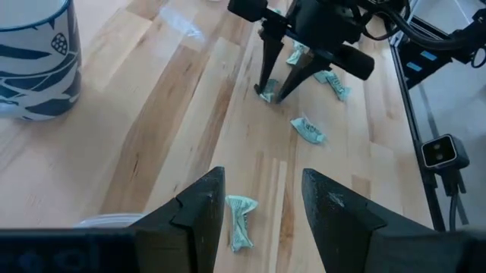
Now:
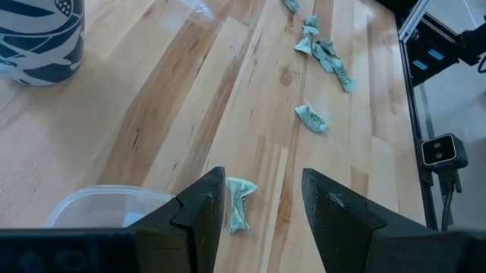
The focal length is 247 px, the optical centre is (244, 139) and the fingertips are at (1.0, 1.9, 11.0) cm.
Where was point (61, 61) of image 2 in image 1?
[60, 96]
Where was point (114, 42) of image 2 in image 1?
[110, 72]
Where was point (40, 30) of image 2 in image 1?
[39, 70]
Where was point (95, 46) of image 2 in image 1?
[92, 77]
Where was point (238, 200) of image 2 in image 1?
[240, 218]
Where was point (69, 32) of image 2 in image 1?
[66, 69]
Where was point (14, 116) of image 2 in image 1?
[18, 151]
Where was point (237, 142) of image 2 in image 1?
[235, 159]
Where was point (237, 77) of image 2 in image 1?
[231, 95]
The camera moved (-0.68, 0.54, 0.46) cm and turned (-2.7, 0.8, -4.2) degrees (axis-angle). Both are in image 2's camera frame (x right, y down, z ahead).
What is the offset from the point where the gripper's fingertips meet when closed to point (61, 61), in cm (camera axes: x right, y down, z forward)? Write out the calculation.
In image 1: (60, 96)
Lens distortion: small
Without the rotation = (60, 96) rotated by (2.7, -0.8, 4.2) degrees = (57, 70)
Parallax in y = 70 - 61 = 9 px, too small to triangulate
Depth by eye ≈ 19.4 cm
Right of the camera ≈ -14.7 cm
Down from the camera ≈ -6.2 cm
Offset = (right, down, depth) - fingertips = (-14.7, -6.2, 19.4) - (1.0, 1.9, 11.0) = (-15.7, -8.1, 8.4) cm
Between the fingers? no
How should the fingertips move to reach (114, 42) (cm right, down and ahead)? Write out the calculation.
In image 1: (110, 72)
Lens distortion: small
Without the rotation = (110, 72) rotated by (2.7, -0.8, 4.2) degrees = (109, 49)
Parallax in y = 49 - 42 = 7 px, too small to triangulate
Depth by eye ≈ 25.9 cm
Right of the camera ≈ -13.9 cm
Down from the camera ≈ -10.3 cm
Offset = (right, down, depth) - fingertips = (-13.9, -10.3, 25.9) - (1.0, 1.9, 11.0) = (-14.9, -12.2, 14.9) cm
Between the fingers? no
